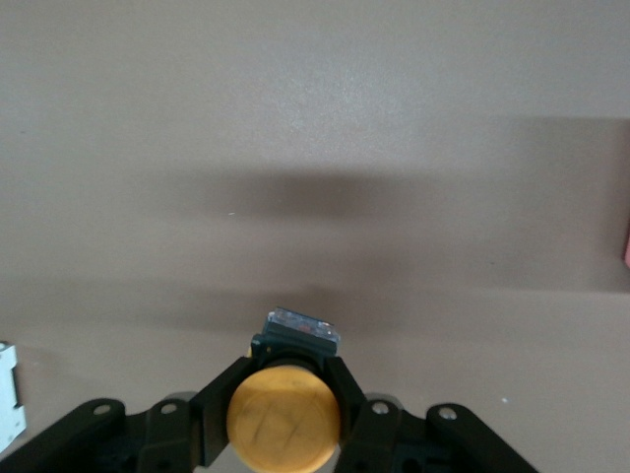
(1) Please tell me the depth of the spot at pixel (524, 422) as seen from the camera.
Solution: Roughly 27.9 cm.
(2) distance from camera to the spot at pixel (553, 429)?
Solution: Roughly 28.0 cm.
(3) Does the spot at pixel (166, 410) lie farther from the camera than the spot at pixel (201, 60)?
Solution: No.
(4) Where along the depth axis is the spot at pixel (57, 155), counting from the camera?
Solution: Roughly 24.9 cm.
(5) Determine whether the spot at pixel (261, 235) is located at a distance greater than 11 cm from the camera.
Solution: Yes.
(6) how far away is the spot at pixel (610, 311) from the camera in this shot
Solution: Roughly 25.8 cm.
